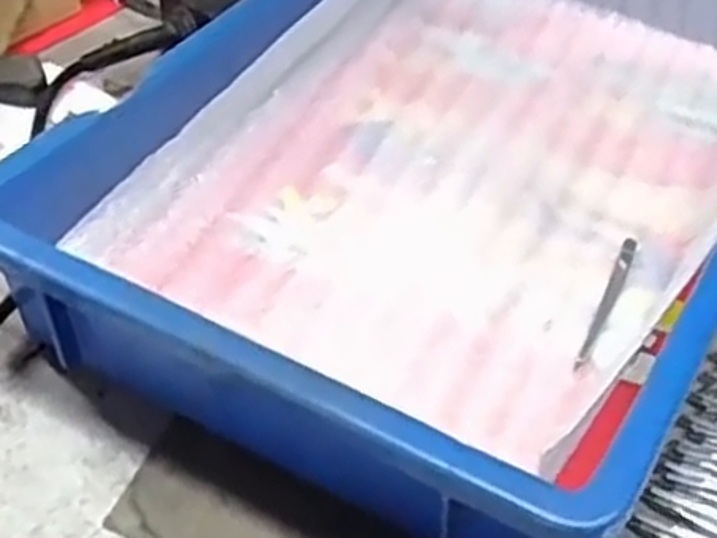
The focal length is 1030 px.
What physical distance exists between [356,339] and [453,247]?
0.07 meters

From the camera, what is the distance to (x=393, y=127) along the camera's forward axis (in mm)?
574

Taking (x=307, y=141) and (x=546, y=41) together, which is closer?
(x=307, y=141)

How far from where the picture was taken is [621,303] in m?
0.48

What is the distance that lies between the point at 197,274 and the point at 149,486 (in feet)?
0.36

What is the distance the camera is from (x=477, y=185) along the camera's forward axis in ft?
1.71

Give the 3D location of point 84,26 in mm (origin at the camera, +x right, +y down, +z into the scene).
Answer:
(-178, -158, 678)

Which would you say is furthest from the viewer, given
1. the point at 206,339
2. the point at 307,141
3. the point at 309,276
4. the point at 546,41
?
the point at 546,41

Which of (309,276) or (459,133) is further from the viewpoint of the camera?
(459,133)

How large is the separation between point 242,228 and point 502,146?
14.5 cm

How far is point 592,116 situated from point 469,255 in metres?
0.16

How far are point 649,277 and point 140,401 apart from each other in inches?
9.47

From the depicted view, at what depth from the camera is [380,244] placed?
19.54 inches

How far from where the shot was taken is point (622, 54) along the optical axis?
633 millimetres

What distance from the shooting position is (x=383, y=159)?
55.1 centimetres

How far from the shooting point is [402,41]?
0.63 metres

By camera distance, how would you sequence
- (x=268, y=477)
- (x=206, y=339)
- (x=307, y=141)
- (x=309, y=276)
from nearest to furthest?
1. (x=206, y=339)
2. (x=268, y=477)
3. (x=309, y=276)
4. (x=307, y=141)

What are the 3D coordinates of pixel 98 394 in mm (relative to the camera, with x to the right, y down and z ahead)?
(-111, 54, 451)

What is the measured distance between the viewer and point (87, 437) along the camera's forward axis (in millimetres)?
434

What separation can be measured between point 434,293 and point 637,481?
0.528 ft

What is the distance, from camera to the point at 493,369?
1.457 ft

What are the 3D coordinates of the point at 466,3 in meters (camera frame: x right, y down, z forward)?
(0.071, -0.173, 0.668)
